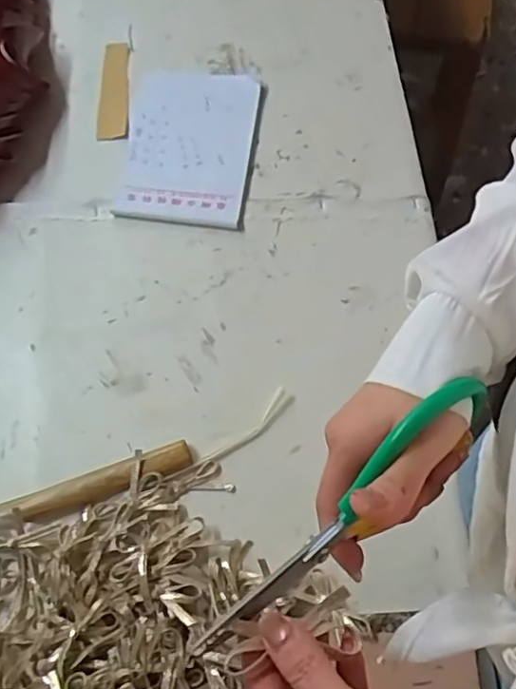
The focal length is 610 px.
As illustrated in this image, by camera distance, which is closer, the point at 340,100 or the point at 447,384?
the point at 447,384

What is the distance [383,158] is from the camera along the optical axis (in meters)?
0.740

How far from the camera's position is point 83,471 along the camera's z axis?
604 mm

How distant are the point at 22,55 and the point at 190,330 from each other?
402mm

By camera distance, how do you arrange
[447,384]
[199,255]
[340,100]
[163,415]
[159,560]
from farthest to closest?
[340,100], [199,255], [163,415], [159,560], [447,384]

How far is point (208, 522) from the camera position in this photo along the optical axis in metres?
0.568

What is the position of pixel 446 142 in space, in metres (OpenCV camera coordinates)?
(0.459, -0.489, 1.522)

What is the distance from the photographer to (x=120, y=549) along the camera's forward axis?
0.558 m

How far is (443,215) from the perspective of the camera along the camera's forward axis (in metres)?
1.614

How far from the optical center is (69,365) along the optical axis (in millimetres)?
646

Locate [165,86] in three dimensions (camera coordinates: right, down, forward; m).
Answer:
(-0.115, -0.320, 0.800)

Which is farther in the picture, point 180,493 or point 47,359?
point 47,359

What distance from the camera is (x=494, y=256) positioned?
0.336 m

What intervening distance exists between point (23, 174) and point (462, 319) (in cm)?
60.9

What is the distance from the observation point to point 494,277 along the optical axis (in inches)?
13.06

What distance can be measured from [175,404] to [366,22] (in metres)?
0.581

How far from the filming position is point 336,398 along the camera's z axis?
62.5 cm

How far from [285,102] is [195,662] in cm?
64.1

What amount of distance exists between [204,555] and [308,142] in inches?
19.57

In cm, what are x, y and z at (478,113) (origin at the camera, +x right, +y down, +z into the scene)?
(63.0, -65.4, 178.5)

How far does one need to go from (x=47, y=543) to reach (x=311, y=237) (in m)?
0.420

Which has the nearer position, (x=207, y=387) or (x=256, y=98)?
(x=207, y=387)

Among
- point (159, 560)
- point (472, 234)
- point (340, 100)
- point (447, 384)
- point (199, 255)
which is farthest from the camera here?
point (340, 100)
